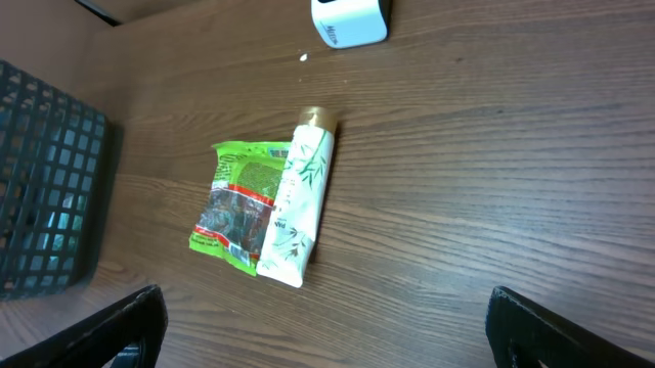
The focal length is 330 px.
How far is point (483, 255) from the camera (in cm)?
31.0
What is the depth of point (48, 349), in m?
0.06
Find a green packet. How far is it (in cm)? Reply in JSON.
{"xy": [228, 234], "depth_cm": 43.1}
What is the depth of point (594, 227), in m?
0.28
